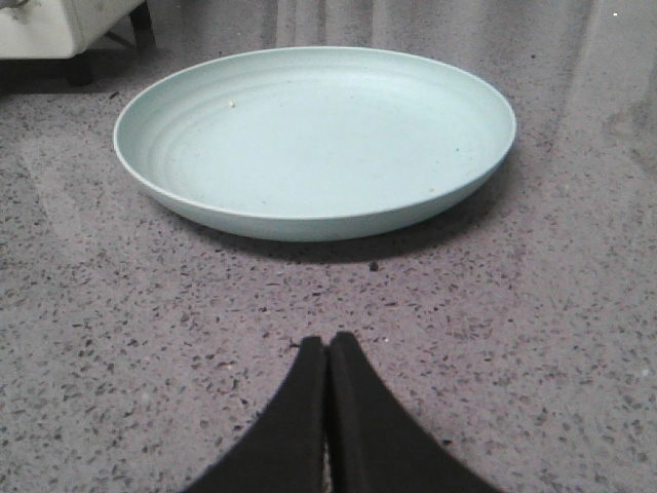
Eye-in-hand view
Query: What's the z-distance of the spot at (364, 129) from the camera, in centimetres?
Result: 29.6 centimetres, roughly.
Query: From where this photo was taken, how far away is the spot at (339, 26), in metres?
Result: The depth is 0.486 metres.
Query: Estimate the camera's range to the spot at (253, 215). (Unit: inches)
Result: Looks like 7.3 inches.
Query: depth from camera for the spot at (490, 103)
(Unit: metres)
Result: It's roughly 0.276 metres from the lens.
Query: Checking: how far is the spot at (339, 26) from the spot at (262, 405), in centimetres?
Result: Looks like 41.9 centimetres.
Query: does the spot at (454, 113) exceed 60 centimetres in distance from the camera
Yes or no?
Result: no
